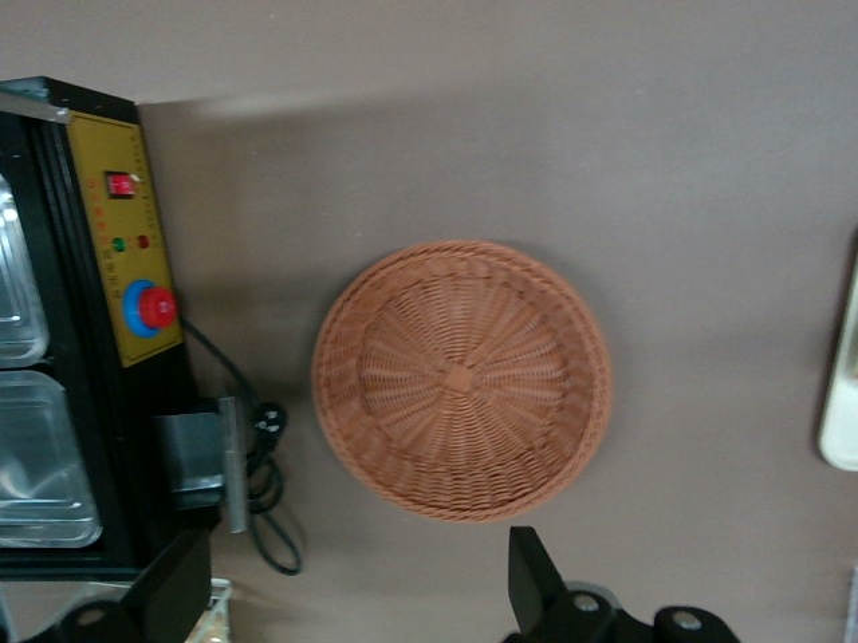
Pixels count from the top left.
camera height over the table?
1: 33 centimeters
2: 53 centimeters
2

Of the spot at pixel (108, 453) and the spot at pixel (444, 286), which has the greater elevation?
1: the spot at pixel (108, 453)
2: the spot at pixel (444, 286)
1

